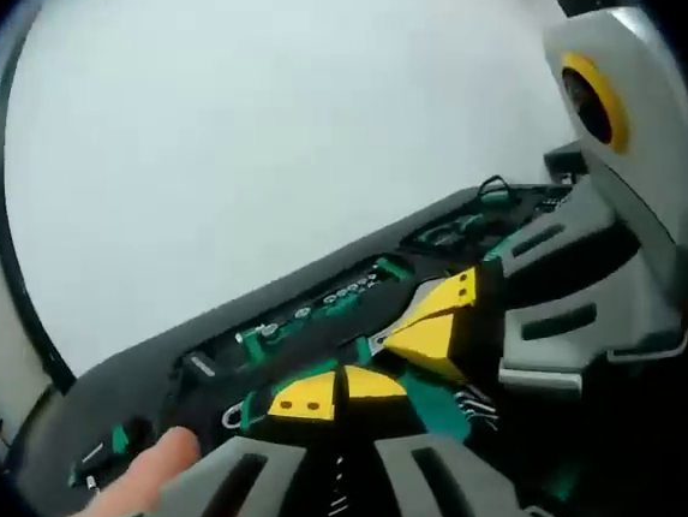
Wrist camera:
- In this picture, how far from the camera is the spot at [285, 227] in mm? A rough figure will do. Number only.
= 483
- i need the depth for the spot at [307, 259]
Answer in mm. A rough figure will do. Number only.
= 511
- Depth of the spot at [304, 325] from the viewer in mm? A rough figure will do. Number only.
= 212
